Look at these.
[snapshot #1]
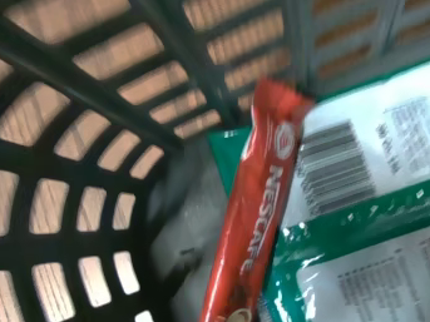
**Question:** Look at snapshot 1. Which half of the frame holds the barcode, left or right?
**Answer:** right

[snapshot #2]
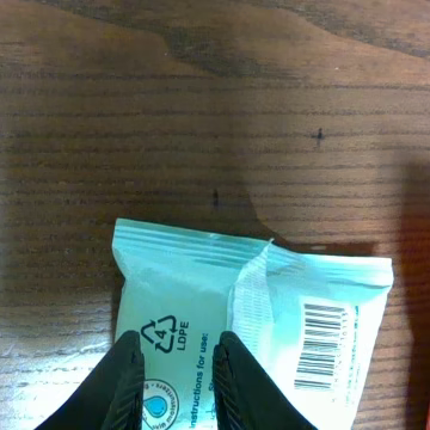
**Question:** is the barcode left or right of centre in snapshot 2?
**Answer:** right

